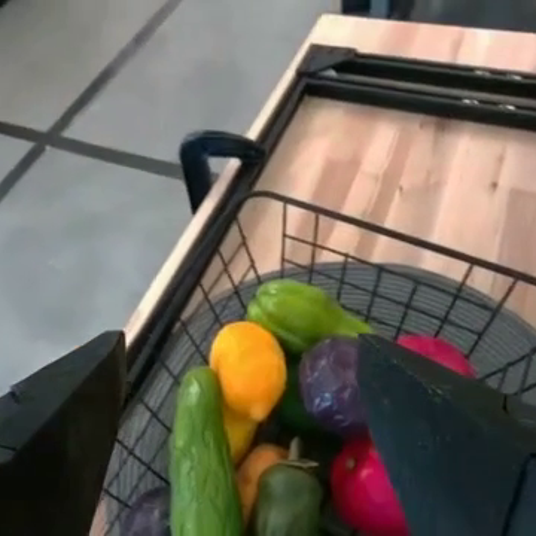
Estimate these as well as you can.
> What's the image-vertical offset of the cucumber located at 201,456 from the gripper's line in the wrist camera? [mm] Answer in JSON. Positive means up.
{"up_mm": -147}
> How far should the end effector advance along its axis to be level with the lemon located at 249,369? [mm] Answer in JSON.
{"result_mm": 182}
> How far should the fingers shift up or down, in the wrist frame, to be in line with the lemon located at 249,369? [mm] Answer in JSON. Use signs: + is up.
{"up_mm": -114}
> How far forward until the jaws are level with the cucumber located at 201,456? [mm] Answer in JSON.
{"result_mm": 137}
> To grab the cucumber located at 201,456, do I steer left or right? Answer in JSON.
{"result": "left"}
